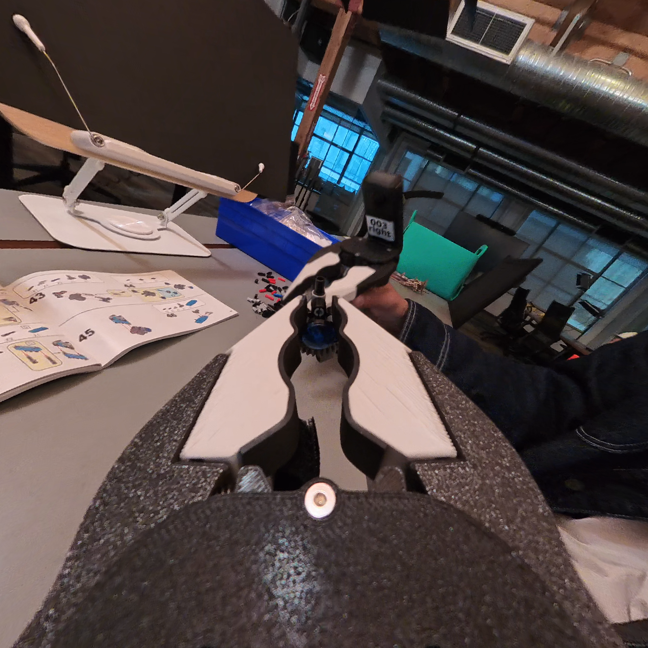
Q: Depth of the point at x=136, y=212 from the viewer?
A) 114 centimeters
B) 54 centimeters
C) 243 centimeters
A: B)
Q: Quick check: how far is the point at x=135, y=250 from the point at x=563, y=423?
A) 30 centimeters
B) 63 centimeters
C) 44 centimeters
A: B)
Q: Please give distance of the point at x=136, y=212 from the point at x=630, y=318.
A) 1392 centimeters
B) 715 centimeters
A: B)
